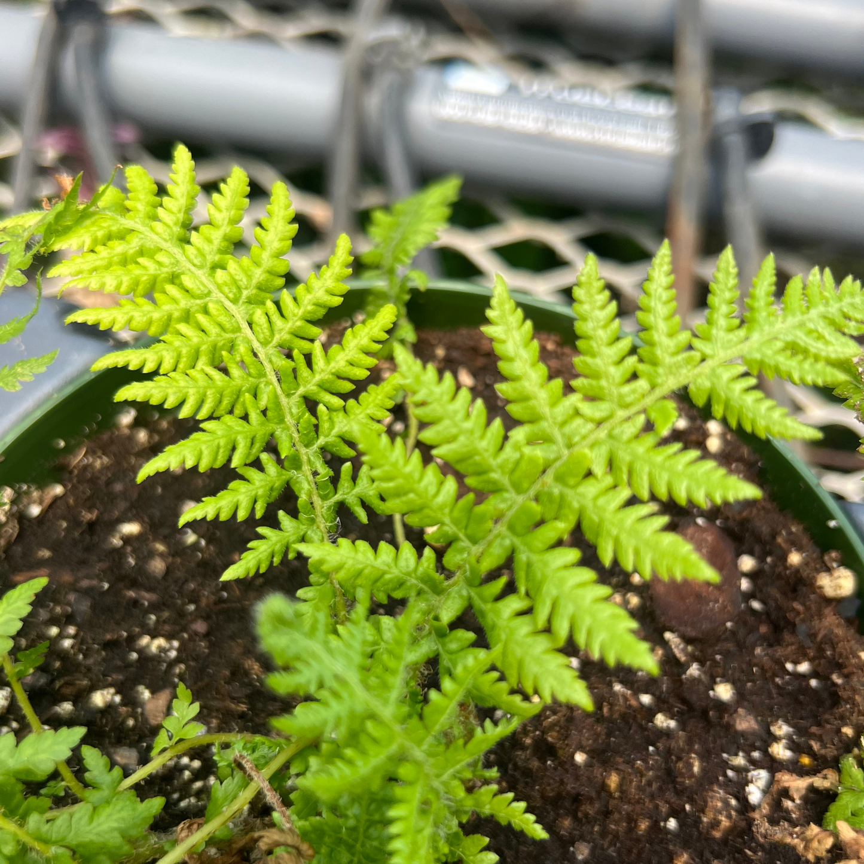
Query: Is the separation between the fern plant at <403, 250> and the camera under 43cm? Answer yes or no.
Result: Yes.
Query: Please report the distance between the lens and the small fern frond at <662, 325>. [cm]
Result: 15.5cm.
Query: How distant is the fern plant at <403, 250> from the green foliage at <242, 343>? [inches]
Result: 1.4in.
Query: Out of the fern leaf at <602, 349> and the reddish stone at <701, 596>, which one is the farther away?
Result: The reddish stone.
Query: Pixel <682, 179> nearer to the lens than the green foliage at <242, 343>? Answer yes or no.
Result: No.
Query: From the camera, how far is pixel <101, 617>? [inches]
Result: 7.4in.
